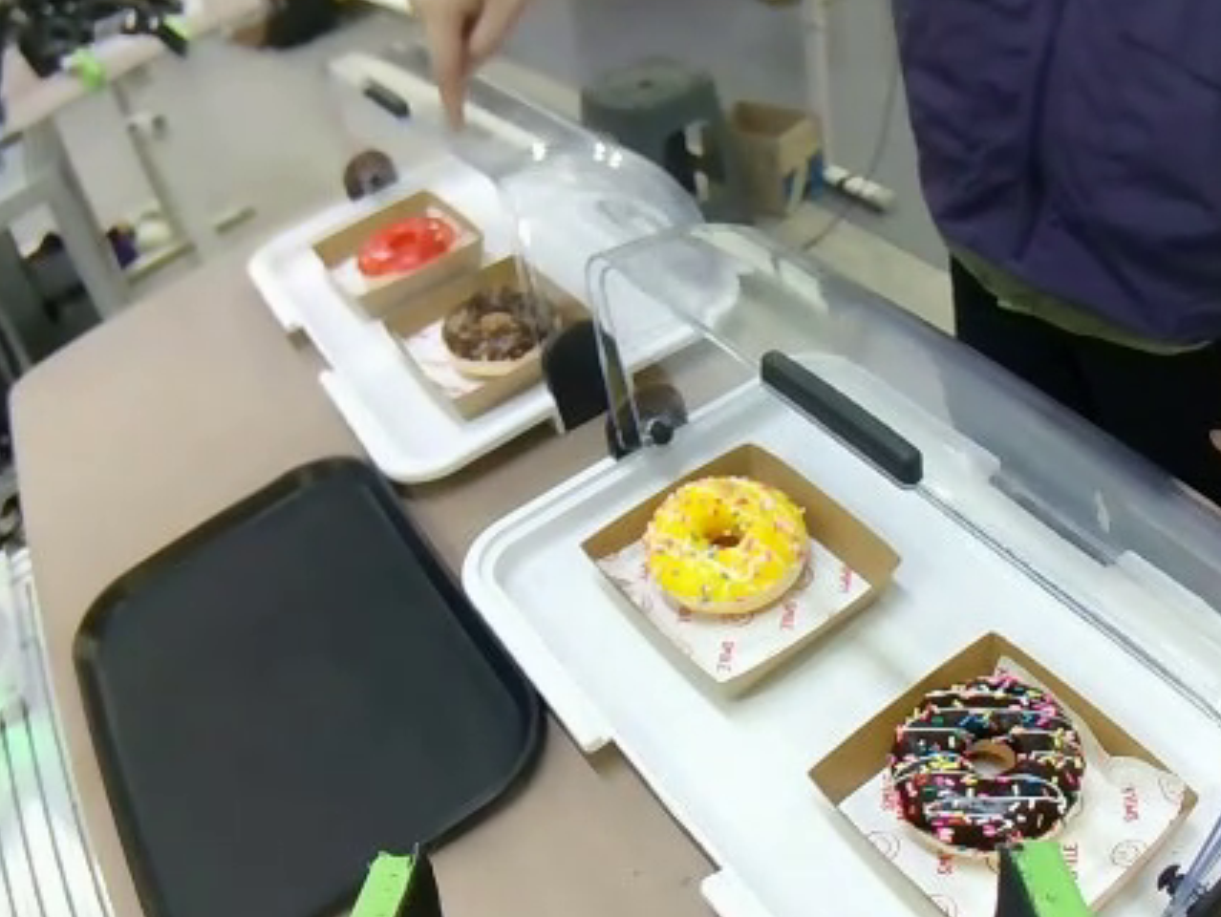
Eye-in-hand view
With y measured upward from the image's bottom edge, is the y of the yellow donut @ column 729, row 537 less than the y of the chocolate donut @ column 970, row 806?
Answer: no
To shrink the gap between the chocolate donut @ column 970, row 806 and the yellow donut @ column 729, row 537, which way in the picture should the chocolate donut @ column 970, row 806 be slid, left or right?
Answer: left
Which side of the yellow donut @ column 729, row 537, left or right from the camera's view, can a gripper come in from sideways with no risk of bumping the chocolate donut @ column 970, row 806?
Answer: left
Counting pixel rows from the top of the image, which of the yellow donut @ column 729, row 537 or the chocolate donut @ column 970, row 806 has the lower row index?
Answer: the yellow donut
